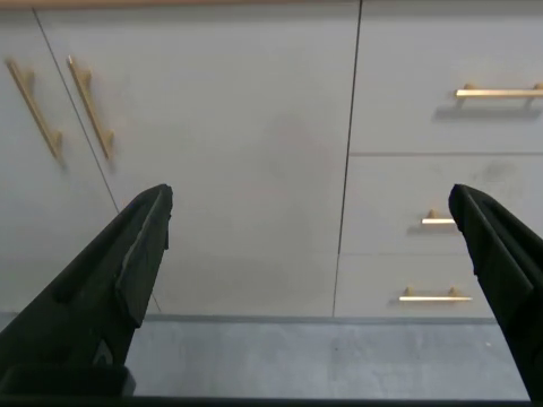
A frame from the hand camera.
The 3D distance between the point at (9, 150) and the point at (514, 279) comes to 685 mm.
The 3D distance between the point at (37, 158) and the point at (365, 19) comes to 524 mm.
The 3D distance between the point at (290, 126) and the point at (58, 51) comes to 309 mm.
